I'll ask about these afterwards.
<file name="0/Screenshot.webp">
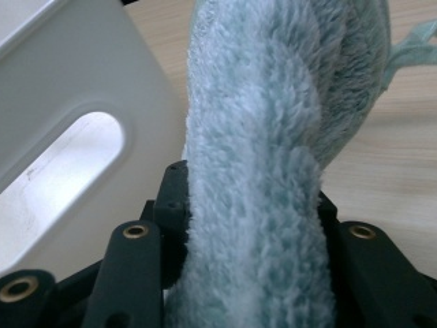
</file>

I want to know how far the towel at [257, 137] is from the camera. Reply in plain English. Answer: In this image, the depth of the towel at [257, 137] is roughly 6.3 cm.
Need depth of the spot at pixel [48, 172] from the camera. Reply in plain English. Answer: The camera sees the spot at pixel [48, 172] at a depth of 31.2 cm.
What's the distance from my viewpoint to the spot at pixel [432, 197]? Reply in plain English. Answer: Measured from the camera, the spot at pixel [432, 197] is 15.5 cm away.
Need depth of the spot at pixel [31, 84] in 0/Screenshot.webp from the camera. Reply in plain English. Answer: The depth of the spot at pixel [31, 84] in 0/Screenshot.webp is 12.8 cm.
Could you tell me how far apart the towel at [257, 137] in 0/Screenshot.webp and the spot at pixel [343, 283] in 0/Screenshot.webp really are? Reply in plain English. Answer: A straight line from the towel at [257, 137] in 0/Screenshot.webp to the spot at pixel [343, 283] in 0/Screenshot.webp would be 3.7 cm long.
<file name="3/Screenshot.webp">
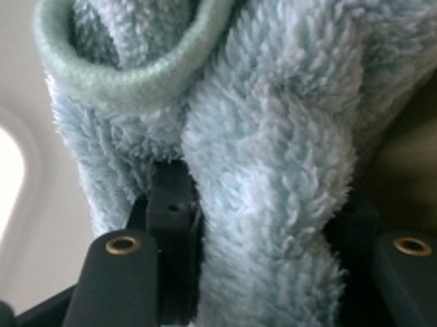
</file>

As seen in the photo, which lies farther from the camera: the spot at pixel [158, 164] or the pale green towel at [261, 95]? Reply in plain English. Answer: Comparing the spot at pixel [158, 164] with the pale green towel at [261, 95], the object at greater depth is the spot at pixel [158, 164].
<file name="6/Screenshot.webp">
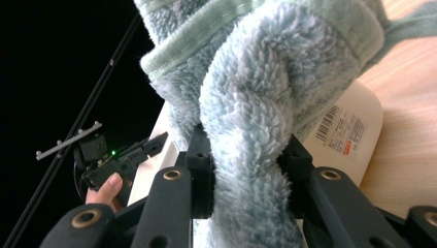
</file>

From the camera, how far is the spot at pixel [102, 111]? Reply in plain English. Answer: The distance from the camera to the spot at pixel [102, 111] comes out to 127.8 cm.
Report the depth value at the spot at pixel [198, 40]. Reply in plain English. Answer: The spot at pixel [198, 40] lies at roughly 7.6 cm from the camera.
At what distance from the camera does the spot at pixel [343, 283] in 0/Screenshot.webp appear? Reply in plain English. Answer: The photo places the spot at pixel [343, 283] in 0/Screenshot.webp at a depth of 6.6 cm.
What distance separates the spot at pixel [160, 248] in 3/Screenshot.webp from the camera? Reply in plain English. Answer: The z-distance from the camera to the spot at pixel [160, 248] in 3/Screenshot.webp is 7.4 cm.
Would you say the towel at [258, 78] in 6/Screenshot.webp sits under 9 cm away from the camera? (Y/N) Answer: Y
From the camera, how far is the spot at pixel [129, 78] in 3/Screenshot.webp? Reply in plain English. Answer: The spot at pixel [129, 78] in 3/Screenshot.webp has a depth from the camera of 7.5 cm.
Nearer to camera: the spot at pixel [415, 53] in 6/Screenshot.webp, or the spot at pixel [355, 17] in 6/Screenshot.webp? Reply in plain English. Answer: Of the spot at pixel [415, 53] in 6/Screenshot.webp and the spot at pixel [355, 17] in 6/Screenshot.webp, the camera is closer to the spot at pixel [355, 17] in 6/Screenshot.webp.
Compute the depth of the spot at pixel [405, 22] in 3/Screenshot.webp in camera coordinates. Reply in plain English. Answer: The camera sees the spot at pixel [405, 22] in 3/Screenshot.webp at a depth of 6.6 cm.
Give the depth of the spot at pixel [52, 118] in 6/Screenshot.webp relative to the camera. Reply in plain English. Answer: The spot at pixel [52, 118] in 6/Screenshot.webp is at a depth of 115.1 cm.
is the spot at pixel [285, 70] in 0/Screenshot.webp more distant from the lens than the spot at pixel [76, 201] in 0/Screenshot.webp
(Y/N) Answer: N
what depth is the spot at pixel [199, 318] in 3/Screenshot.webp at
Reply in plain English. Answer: The scene depth at the spot at pixel [199, 318] in 3/Screenshot.webp is 7.7 cm.
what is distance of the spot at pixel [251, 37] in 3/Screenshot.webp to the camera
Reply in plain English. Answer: The spot at pixel [251, 37] in 3/Screenshot.webp has a depth from the camera of 6.9 cm.
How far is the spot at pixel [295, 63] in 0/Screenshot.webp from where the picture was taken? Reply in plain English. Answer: The depth of the spot at pixel [295, 63] in 0/Screenshot.webp is 6.9 cm.
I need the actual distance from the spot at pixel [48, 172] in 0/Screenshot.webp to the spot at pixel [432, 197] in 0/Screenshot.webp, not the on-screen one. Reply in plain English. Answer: In the real scene, the spot at pixel [48, 172] in 0/Screenshot.webp and the spot at pixel [432, 197] in 0/Screenshot.webp are separated by 33.2 cm, point to point.
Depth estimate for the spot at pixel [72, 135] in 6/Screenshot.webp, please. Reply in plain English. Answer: The distance from the camera to the spot at pixel [72, 135] in 6/Screenshot.webp is 119.2 cm.
